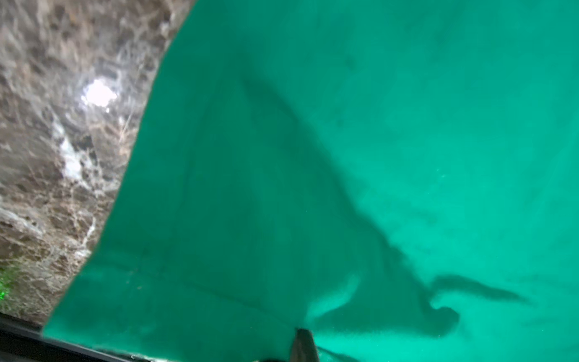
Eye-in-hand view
How far off is the surface at (463, 47) from whoever took this picture? Answer: 13.3 cm
What's the straight distance from the surface at (305, 320) over to the surface at (573, 108)? Answer: 18.5 cm
Compare the surface at (552, 49) with the surface at (420, 307): which one is closer to the camera? Answer: the surface at (552, 49)
Work out how far the surface at (170, 67) is from the camera's viewpoint. Answer: 11.6 cm
If I'm looking through this camera, how far away is the surface at (305, 320)? Answer: 14.8 cm
So how far away from us is the surface at (573, 108) in this picture? Answer: 15.9 cm
